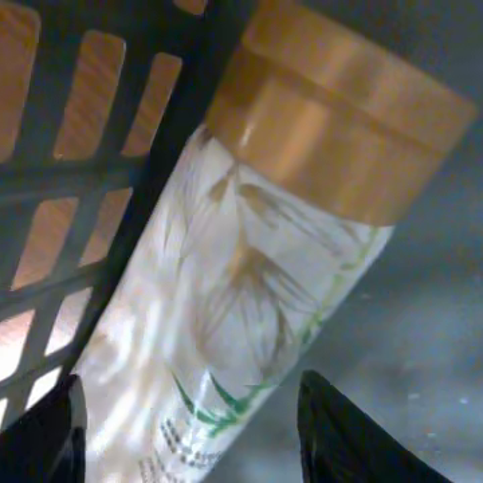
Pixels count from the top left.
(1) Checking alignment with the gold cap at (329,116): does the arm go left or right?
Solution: right
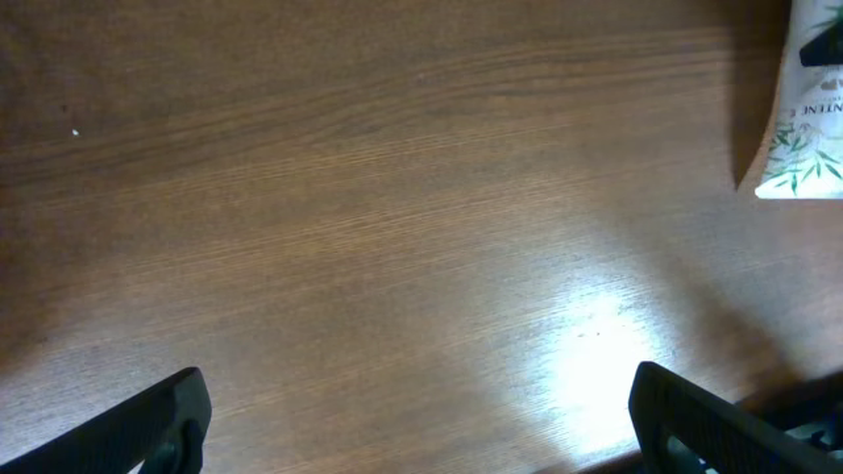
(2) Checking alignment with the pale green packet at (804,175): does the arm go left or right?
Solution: right
